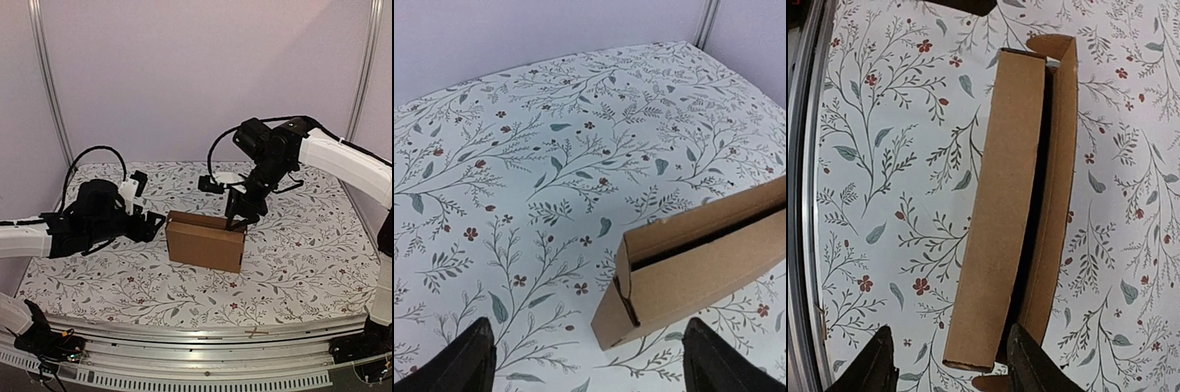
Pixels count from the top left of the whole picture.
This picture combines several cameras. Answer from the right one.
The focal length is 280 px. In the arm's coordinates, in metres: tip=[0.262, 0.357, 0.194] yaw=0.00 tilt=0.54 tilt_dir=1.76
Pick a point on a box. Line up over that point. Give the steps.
Box: at (999, 211)
Spot straight below the gripper: (960, 298)
Gap right in the image: about 0.022 m
Gap up in the image: about 0.048 m
Image right, in the arm's axes = (cos(yaw), sin(yaw)) = (cos(0.00), sin(0.00)) = (1.000, 0.000)
Image up, in the arm's axes = (-sin(yaw), cos(yaw)) = (0.000, 1.000)
Move = gap right * image right + gap up * image up = 0.022 * (1.000, 0.000) + 0.048 * (0.000, 1.000) = (0.022, 0.048) m
New position = tip + move = (0.262, 0.357) + (0.022, 0.048) = (0.284, 0.405) m
Length of the move = sqrt(0.022^2 + 0.048^2) = 0.053 m
Already lined up (within 0.02 m)? 0.053 >= 0.02, so no
